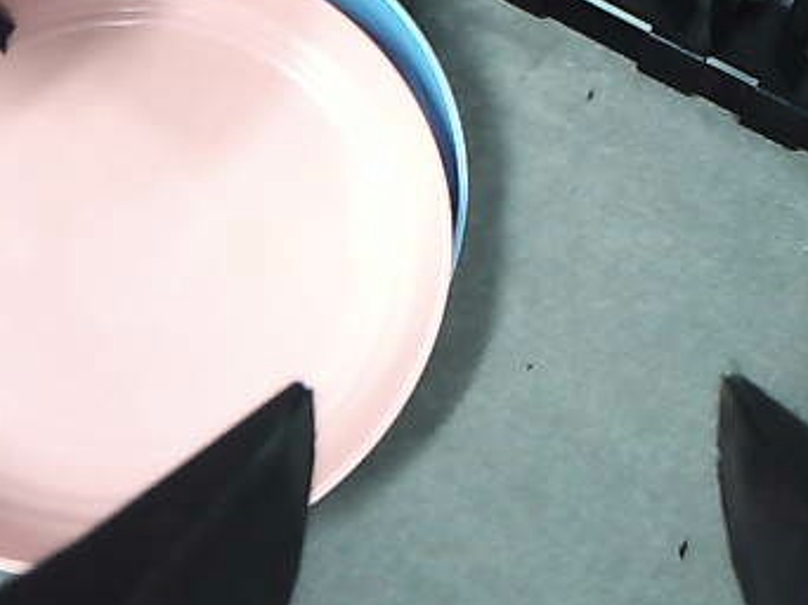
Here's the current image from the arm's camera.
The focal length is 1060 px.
Along the line the hand is pointing, how far ahead of the fingertips does the pink plate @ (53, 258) lie (centimetres)? Round it.
Answer:
Still 23 cm.
I need to line up with the pink plate. How far sideways (centimetres)? Round it.
Answer:
Something like 16 cm left.
